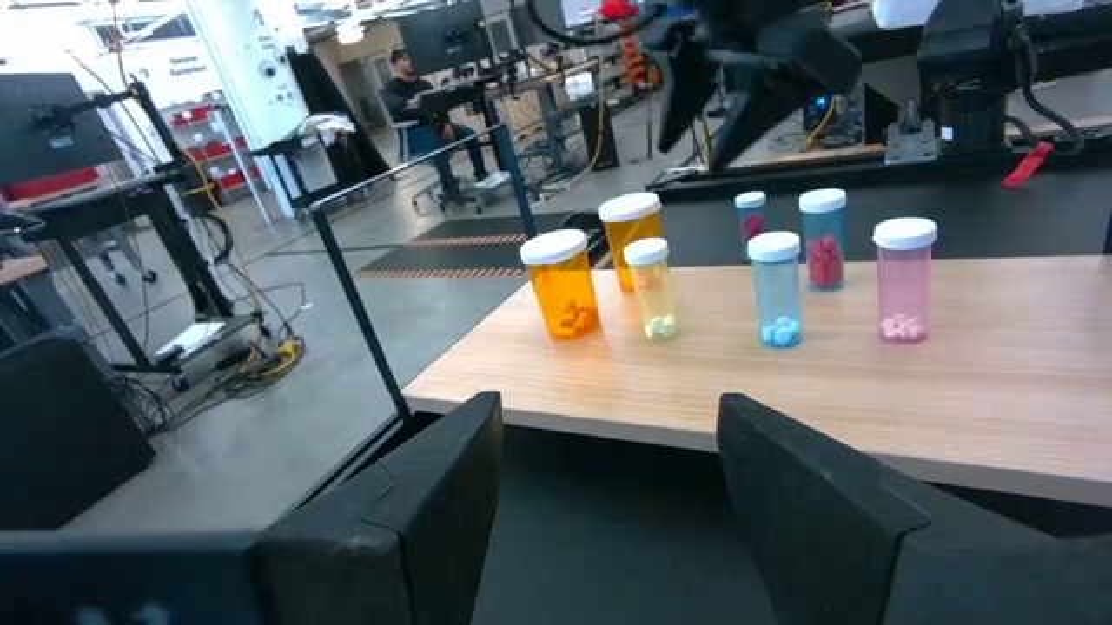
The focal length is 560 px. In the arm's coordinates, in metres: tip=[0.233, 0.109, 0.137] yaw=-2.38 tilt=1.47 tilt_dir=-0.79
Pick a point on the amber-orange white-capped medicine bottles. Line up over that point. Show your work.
Amber-orange white-capped medicine bottles: pixel (563, 283)
Spot straight below the gripper: below the picture
Offset right in the picture: about -0.029 m
Offset up in the picture: about 0.262 m
Picture right, in the arm's axes = (cos(yaw), sin(yaw)) = (cos(-2.38), sin(-2.38)) = (-0.724, -0.690)
Picture up, in the arm's axes = (-sin(yaw), cos(yaw)) = (0.690, -0.724)
Move = offset right * picture right + offset up * picture up = -0.029 * (-0.724, -0.690) + 0.262 * (0.690, -0.724) = (0.202, -0.170) m
New position = tip + move = (0.233, 0.109) + (0.202, -0.170) = (0.435, -0.061) m
Distance to move = sqrt(0.202^2 + (-0.170)^2) = 0.264 m
Already lined up (within 0.02 m)? 0.264 >= 0.02, so no
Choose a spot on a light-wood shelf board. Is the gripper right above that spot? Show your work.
Light-wood shelf board: pixel (973, 374)
Spot straight below the gripper: below the picture
Offset right in the picture: about 0.158 m
Offset up in the picture: about 0.131 m
Picture right, in the arm's axes = (cos(yaw), sin(yaw)) = (cos(-2.38), sin(-2.38)) = (-0.724, -0.690)
Picture up, in the arm's axes = (-sin(yaw), cos(yaw)) = (0.690, -0.724)
Move = offset right * picture right + offset up * picture up = 0.158 * (-0.724, -0.690) + 0.131 * (0.690, -0.724) = (-0.024, -0.204) m
New position = tip + move = (0.233, 0.109) + (-0.024, -0.204) = (0.209, -0.095) m
Distance to move = sqrt((-0.024)^2 + (-0.204)^2) = 0.205 m
Lined up (within 0.02 m)? 0.205 >= 0.02, so no
